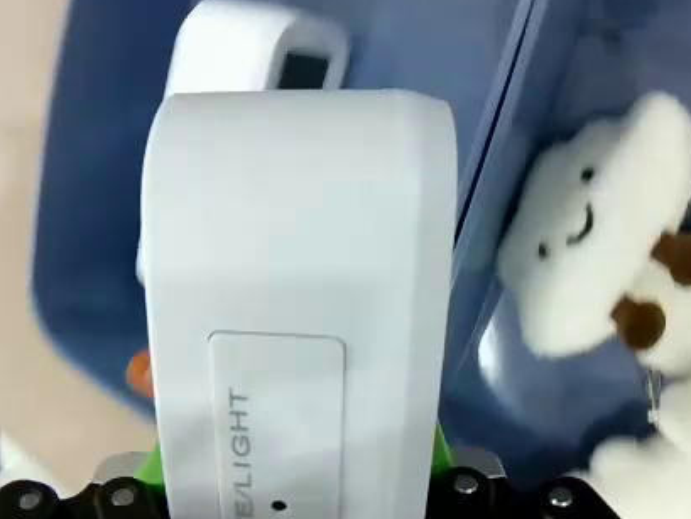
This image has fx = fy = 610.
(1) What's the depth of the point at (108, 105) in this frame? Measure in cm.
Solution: 29.4 centimetres
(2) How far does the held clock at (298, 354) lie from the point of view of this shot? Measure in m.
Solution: 0.088 metres
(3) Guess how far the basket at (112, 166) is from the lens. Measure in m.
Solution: 0.313 metres
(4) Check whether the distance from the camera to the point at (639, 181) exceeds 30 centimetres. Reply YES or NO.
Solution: NO
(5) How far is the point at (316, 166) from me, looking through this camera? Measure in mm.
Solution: 82 millimetres
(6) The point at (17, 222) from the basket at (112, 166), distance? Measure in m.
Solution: 0.180 metres
